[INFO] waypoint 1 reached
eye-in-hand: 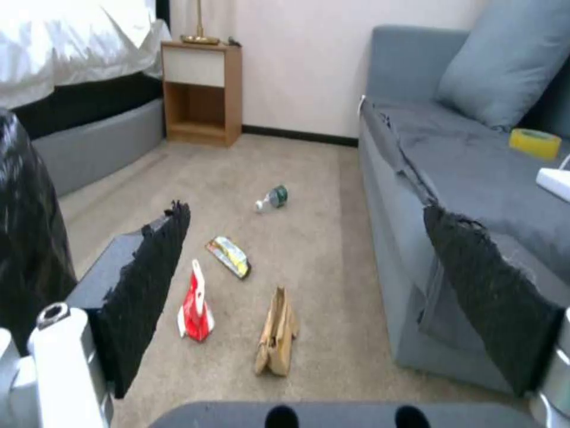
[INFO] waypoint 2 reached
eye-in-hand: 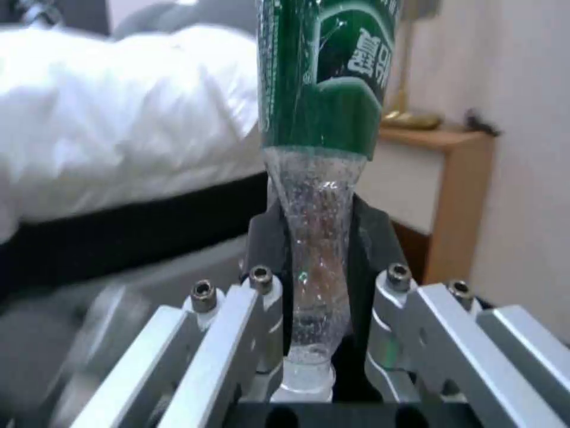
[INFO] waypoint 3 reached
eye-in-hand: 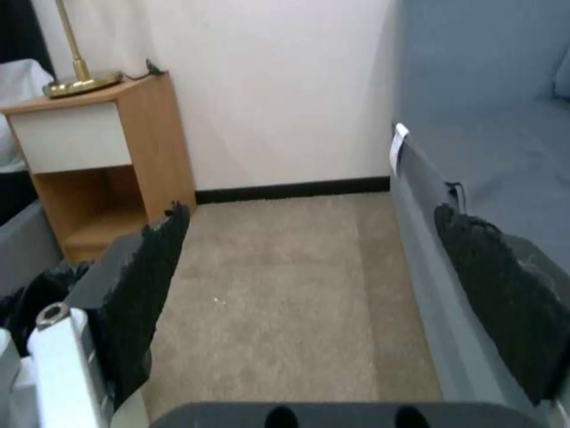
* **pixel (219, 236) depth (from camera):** 108cm
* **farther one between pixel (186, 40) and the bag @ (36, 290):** Pixel (186, 40)
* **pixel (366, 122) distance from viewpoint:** 108cm
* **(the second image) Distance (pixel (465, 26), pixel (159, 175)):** 91cm
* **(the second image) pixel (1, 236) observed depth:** 51cm
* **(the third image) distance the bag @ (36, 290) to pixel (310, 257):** 67cm
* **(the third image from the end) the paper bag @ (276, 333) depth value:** 67cm
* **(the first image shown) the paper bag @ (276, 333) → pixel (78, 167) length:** 108cm
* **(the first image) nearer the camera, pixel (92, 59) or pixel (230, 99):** Pixel (92, 59)
